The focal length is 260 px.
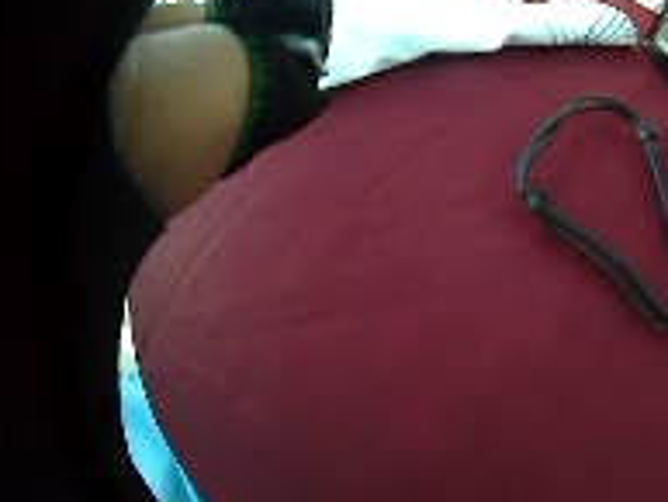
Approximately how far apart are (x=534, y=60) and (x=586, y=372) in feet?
0.79

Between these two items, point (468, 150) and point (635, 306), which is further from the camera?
point (468, 150)

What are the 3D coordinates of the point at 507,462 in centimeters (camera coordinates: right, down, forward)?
(6.1, 9.4, 7.5)

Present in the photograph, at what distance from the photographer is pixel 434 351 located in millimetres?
107

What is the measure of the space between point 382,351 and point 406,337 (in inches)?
0.52

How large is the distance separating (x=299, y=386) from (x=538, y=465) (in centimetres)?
12.0

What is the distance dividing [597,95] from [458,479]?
0.892ft

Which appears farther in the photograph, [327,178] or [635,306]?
[327,178]

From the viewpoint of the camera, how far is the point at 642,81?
0.308 feet

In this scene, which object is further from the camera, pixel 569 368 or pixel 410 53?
pixel 410 53

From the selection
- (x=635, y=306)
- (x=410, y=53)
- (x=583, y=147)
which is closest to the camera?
(x=635, y=306)

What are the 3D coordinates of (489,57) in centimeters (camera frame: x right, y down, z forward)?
(10.5, -16.9, 16.3)

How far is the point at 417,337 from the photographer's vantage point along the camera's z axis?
0.11 metres

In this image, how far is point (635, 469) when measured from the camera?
3.7 cm

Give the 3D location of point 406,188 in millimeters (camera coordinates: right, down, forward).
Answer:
(38, -35, 141)

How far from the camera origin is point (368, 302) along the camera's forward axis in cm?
12.7

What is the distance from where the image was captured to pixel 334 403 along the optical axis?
121 mm

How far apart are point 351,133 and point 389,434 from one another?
177 millimetres

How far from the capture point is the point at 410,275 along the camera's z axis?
0.12m

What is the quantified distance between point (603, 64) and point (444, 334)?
0.28 m

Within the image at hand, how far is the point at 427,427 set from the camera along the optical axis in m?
0.10

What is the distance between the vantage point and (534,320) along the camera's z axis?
0.291 feet

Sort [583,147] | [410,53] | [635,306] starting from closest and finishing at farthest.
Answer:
[635,306] → [583,147] → [410,53]
